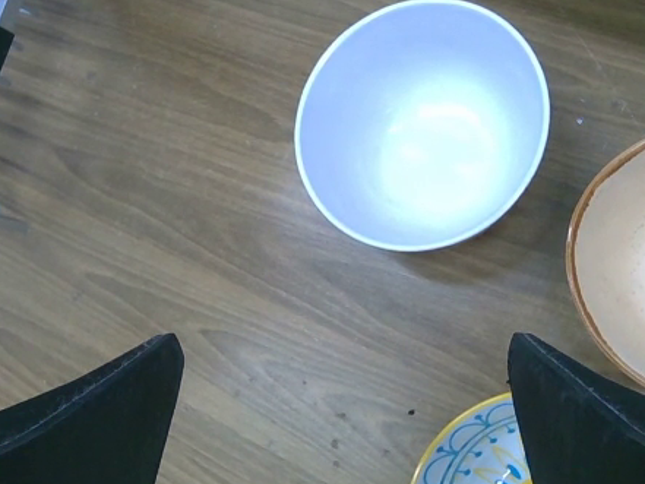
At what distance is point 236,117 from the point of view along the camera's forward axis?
14.49 inches

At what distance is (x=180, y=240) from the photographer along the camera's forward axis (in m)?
0.372

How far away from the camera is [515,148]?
27.7cm

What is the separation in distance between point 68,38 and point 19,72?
1.89 inches

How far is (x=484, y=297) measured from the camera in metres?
0.295

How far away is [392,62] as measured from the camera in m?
0.290

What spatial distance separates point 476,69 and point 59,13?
31.9cm

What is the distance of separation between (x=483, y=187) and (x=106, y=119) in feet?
0.865

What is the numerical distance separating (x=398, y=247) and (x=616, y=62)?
154 millimetres

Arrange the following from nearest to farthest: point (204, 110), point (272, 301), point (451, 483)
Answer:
point (451, 483), point (272, 301), point (204, 110)

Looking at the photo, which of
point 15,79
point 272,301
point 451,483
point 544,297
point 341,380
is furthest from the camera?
point 15,79

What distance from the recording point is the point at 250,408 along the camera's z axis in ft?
1.110

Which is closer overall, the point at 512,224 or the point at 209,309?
the point at 512,224

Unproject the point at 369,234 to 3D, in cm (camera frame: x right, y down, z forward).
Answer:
(2.2, -0.3, 26.3)

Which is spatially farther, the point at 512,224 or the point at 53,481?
the point at 512,224

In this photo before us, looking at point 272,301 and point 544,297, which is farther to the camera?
point 272,301

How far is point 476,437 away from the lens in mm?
253

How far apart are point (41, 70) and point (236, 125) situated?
0.173 metres

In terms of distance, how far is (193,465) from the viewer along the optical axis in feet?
1.140

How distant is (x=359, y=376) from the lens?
315 mm

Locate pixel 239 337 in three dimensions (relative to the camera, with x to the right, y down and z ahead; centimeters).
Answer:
(-5.0, 5.7, 34.7)

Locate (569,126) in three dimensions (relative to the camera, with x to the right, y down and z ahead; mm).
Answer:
(128, -60, 290)

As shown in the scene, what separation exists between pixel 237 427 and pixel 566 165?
0.775 feet
